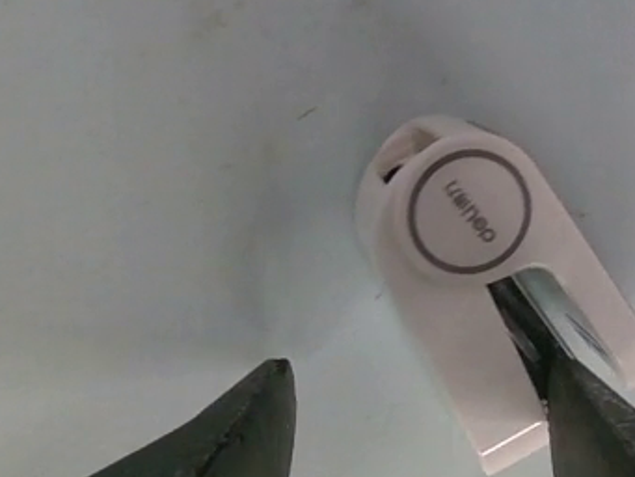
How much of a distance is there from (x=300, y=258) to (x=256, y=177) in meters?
0.02

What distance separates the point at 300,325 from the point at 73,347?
0.136 ft

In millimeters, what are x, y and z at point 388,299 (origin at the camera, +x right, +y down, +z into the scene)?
(15, 12, 160)

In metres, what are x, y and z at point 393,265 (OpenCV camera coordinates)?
(0.013, 0.005, 0.132)

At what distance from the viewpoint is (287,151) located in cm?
15.2

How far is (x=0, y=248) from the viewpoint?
0.15 m

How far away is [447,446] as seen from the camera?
0.548ft

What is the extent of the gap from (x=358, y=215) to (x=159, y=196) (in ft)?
0.12

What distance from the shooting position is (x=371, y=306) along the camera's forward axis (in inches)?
6.28

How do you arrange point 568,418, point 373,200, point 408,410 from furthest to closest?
point 408,410, point 373,200, point 568,418

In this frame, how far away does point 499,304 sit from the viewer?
0.14 m

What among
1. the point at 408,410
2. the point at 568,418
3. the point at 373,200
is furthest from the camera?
the point at 408,410

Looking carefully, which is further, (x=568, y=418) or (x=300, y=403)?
(x=300, y=403)

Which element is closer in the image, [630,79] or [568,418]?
[568,418]

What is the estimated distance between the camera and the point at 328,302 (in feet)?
0.52

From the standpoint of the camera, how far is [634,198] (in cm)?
16.3

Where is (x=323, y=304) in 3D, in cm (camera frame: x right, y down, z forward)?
(0.2, 1.3, 15.8)

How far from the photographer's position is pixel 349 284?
15.8 cm

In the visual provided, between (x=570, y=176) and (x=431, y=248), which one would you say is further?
(x=570, y=176)

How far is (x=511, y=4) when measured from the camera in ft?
0.50

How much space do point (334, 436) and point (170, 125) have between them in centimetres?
6.9

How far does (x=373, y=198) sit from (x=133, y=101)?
4.5cm

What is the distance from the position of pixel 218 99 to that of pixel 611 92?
78 millimetres
